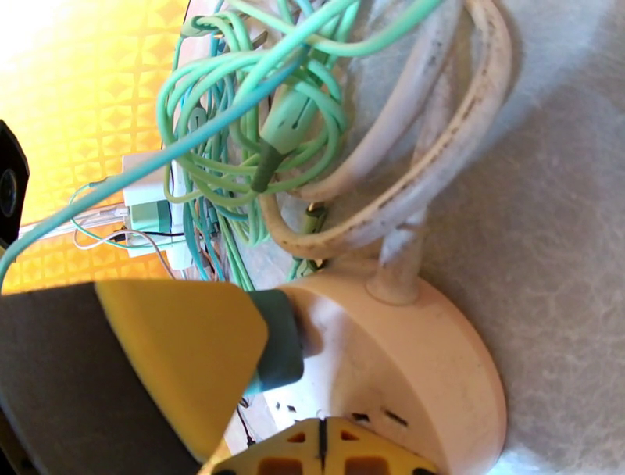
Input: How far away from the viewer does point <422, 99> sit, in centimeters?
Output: 6.3 cm.
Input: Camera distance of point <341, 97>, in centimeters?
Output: 9.4 cm.
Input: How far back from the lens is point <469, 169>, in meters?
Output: 0.065 m.
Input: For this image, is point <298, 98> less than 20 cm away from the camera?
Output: Yes.
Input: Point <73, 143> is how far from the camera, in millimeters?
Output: 453 mm.
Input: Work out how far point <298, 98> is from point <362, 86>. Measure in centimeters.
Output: 2.0 cm.
